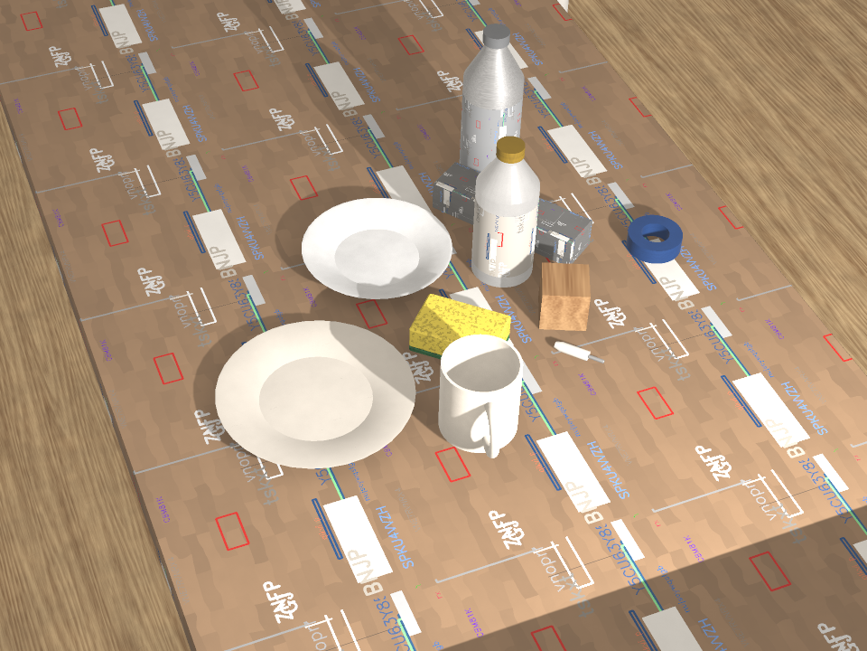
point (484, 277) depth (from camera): 169 cm
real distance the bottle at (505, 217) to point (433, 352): 16 cm
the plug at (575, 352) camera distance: 161 cm
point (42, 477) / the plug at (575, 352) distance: 111 cm
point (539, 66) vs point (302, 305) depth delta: 32 cm
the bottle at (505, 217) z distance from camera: 162 cm
